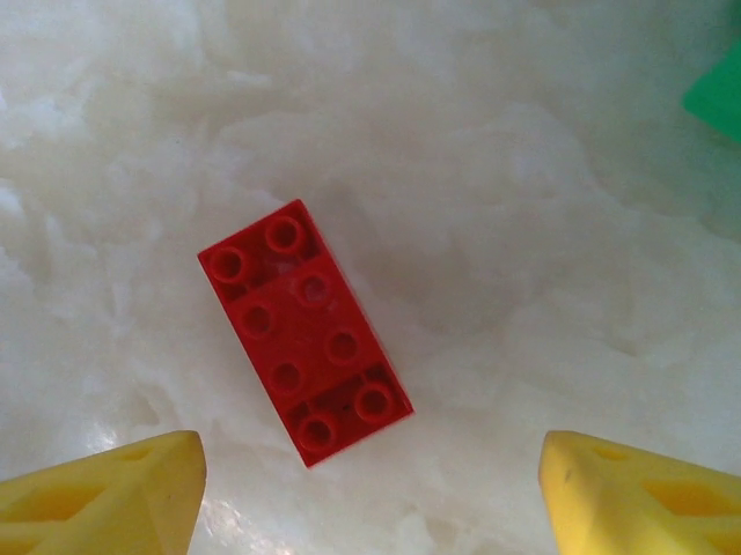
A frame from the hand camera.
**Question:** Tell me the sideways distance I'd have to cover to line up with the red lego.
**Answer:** left: 0.018 meters

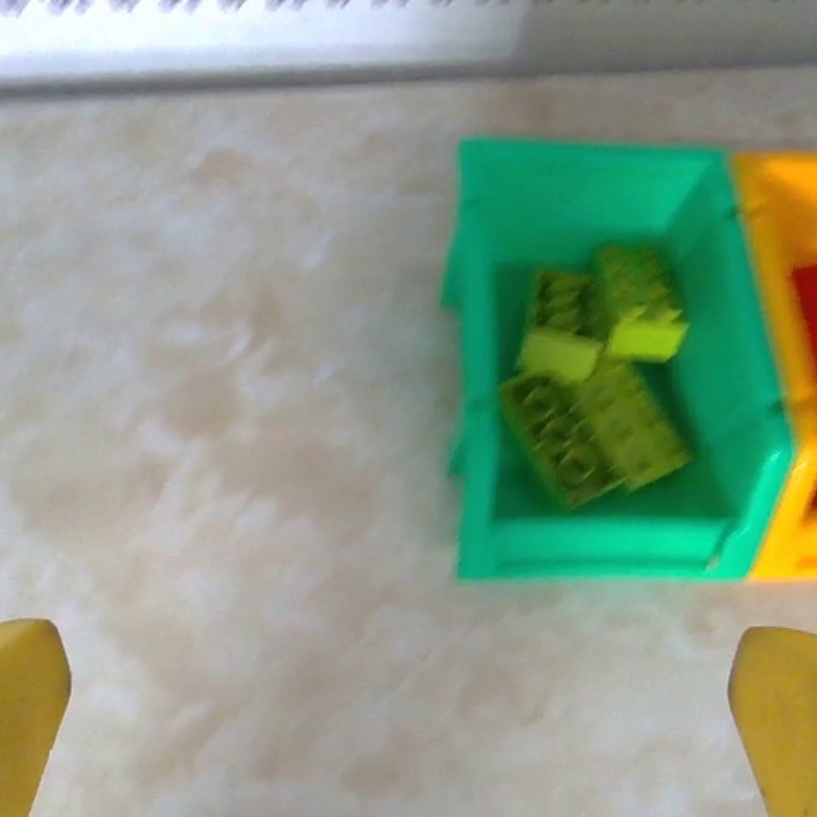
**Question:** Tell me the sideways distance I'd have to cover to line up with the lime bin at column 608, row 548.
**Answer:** right: 0.084 meters

